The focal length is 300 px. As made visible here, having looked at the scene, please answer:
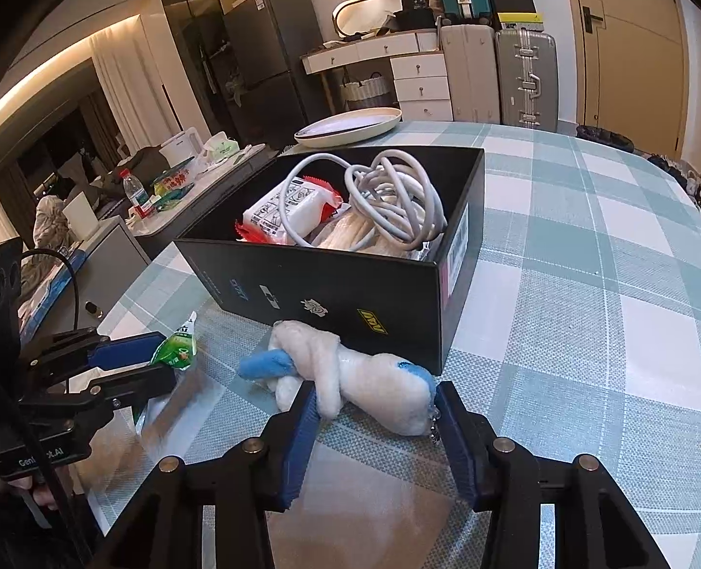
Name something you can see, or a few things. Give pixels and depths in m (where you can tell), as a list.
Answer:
- red-edged white pack (292,209)
- coiled white cable (392,194)
- white plush toy (363,382): 0.108 m

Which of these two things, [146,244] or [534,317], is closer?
[534,317]

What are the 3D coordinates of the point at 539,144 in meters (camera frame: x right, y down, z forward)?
(0.267, -0.216, 0.334)

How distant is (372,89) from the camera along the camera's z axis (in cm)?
169.5

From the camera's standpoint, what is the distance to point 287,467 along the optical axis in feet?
0.228

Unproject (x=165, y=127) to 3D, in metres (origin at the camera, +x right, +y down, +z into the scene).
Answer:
(-2.253, -1.942, 2.693)

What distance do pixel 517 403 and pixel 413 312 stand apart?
0.071m

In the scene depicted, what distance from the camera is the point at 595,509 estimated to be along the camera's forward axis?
3.5 cm

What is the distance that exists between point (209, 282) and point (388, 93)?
207.9 centimetres

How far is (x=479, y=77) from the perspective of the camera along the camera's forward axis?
1286 mm

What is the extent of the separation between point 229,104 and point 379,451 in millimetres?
3037

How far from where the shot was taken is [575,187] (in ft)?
0.781

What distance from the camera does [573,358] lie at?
0.402 ft

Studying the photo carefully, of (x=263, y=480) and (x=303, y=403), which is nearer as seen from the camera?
(x=263, y=480)

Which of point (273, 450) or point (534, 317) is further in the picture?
point (534, 317)

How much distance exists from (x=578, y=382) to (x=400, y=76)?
77.86 inches

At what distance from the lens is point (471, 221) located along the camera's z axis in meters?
0.143

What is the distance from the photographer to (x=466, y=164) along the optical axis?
168mm
